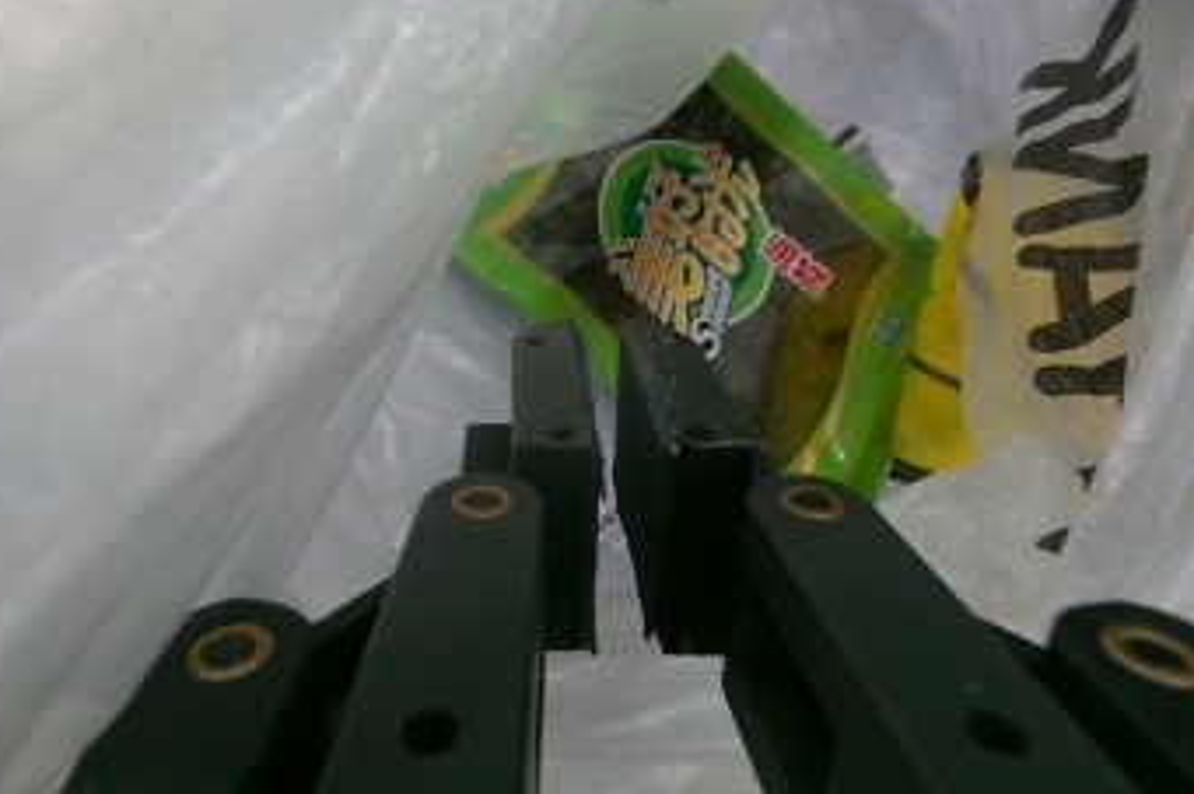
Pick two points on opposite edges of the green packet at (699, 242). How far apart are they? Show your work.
True size ≈ 10.3 cm
Endpoints: (590, 154), (895, 400)
Size in the image = √((895 - 590)² + (400 - 154)²) = 392 px
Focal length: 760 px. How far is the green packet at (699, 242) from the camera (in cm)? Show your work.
Distance from the camera = focal length · true size / size in the image = 760 · 10.3 / 392 = 20.0 cm
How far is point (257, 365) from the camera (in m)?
0.160
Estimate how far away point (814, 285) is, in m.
0.202
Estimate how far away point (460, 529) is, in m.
0.072
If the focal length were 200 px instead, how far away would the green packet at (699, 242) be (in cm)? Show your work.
Distance from the camera = focal length · true size / size in the image = 200 · 10.3 / 392 = 5.3 cm
